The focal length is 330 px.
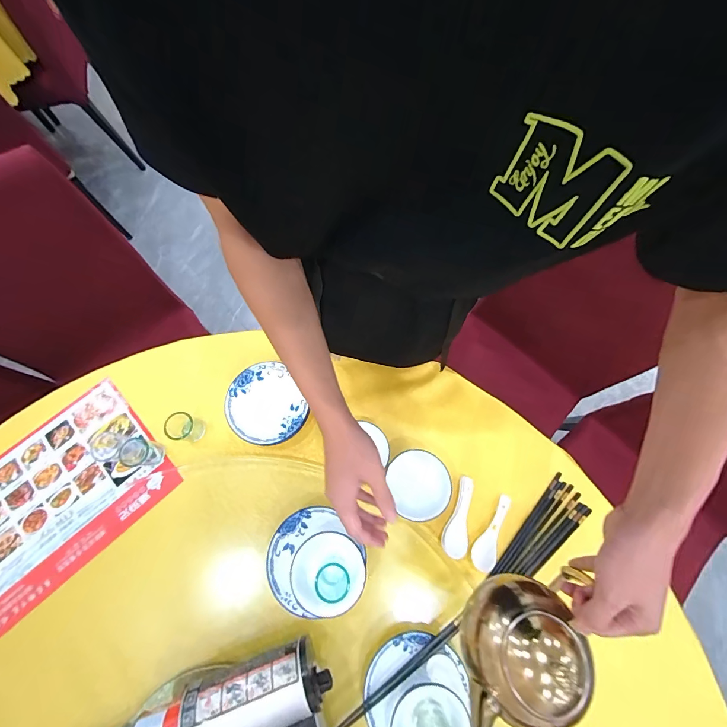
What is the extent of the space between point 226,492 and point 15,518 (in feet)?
1.291

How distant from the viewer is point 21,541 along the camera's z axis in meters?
0.611

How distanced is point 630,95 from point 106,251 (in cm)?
113.5

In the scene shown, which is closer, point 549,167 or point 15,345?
point 549,167

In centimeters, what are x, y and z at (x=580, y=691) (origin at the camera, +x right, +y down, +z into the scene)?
(21.5, 32.3, 33.0)

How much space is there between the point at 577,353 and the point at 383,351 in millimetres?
682

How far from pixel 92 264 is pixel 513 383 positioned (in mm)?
1266

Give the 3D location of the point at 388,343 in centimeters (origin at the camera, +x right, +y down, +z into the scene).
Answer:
(4.0, -3.2, 54.1)

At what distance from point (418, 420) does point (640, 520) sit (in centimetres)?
40.9

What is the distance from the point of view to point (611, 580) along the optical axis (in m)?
0.311

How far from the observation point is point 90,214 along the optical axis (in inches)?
33.40

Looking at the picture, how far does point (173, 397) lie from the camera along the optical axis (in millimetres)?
670

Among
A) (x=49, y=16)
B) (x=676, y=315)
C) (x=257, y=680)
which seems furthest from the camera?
(x=49, y=16)

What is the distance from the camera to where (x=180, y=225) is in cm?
180.9

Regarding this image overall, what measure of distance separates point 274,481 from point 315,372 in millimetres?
342

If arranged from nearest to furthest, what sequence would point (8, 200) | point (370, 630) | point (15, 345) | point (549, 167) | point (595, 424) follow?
point (549, 167)
point (370, 630)
point (8, 200)
point (15, 345)
point (595, 424)

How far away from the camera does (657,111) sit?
0.231 m

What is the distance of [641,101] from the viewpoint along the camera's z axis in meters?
0.240

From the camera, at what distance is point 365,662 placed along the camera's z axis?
1.827 ft

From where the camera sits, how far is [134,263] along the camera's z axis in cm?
101.3

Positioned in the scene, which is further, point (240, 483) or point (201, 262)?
point (201, 262)

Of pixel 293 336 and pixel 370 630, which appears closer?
pixel 293 336

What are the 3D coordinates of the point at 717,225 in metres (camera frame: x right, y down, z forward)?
(0.251, -0.098, 0.237)
